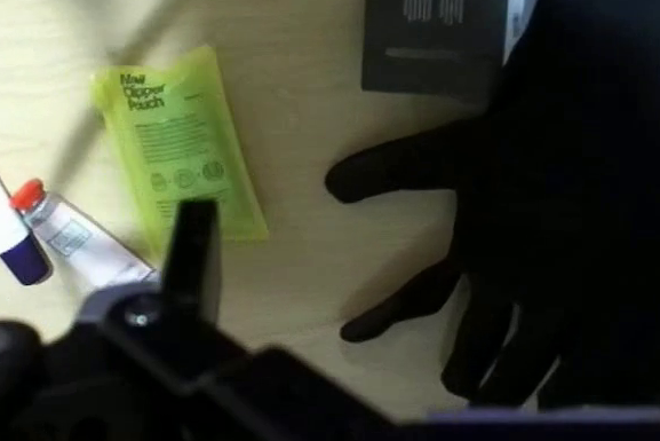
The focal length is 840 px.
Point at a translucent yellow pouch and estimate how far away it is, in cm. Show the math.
Pixel: (165, 105)
Opposite edges: (126, 171), (236, 138)
Span in the image = sqrt((236 - 126)^2 + (171 - 138)^2) = 115 px
Real span ≈ 5.6 cm
Distance = focal length * real span / span in the image = 840 * 5.6 / 115 = 40.9 cm
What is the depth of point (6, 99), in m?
0.400
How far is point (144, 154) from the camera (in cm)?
39.3
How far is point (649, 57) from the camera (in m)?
0.342
